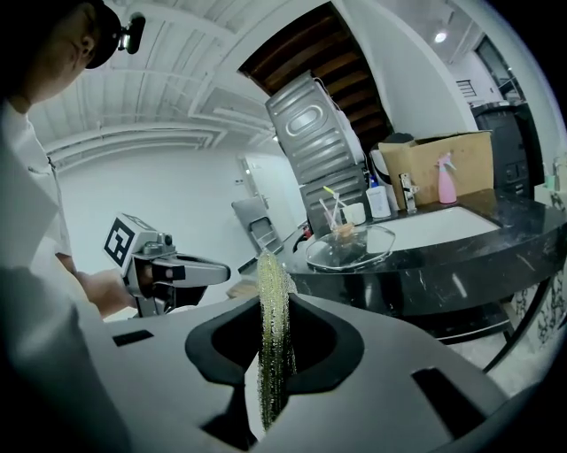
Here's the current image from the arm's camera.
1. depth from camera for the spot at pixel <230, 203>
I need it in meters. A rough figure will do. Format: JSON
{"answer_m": 2.2}
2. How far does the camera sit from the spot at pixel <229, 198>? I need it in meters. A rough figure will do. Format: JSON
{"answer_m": 2.2}
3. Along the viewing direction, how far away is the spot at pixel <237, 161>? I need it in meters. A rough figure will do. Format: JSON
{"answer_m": 2.5}
